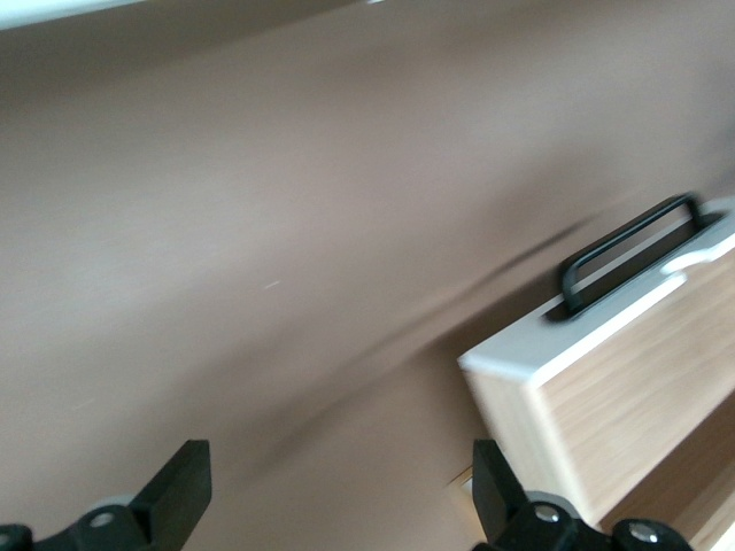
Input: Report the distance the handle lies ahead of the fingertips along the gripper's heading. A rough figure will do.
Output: approx. 180 millimetres
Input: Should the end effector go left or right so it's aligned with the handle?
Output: right
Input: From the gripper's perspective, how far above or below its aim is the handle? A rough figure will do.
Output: 28 millimetres up
